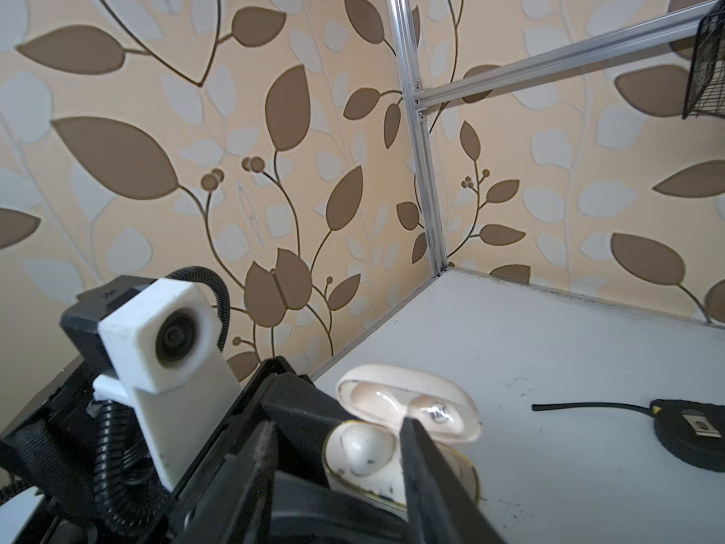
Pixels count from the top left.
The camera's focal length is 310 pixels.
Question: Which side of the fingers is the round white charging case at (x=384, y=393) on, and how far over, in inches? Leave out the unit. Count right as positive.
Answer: 0.7

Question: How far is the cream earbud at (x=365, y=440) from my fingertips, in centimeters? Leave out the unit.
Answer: 2.1

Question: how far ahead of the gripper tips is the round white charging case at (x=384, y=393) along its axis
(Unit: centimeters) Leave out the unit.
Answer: 2.3

